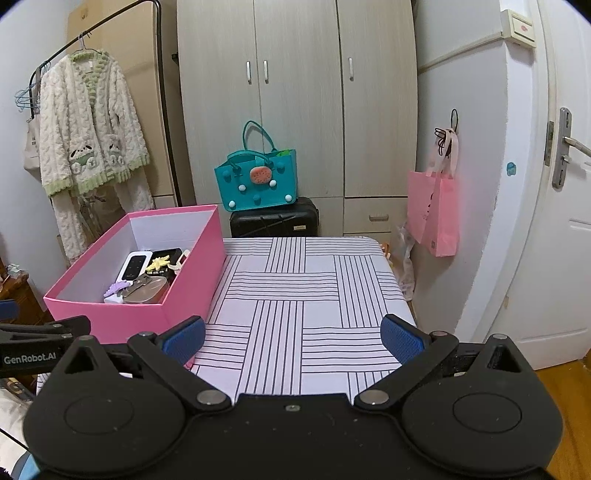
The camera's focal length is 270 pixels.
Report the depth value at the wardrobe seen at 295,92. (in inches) 40.1
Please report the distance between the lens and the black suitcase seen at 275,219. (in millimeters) 1078
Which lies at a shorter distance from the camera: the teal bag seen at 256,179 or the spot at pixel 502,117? spot at pixel 502,117
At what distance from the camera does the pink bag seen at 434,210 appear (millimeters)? 828
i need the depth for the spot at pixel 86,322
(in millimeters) 167
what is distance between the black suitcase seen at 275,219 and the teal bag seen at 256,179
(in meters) 0.175
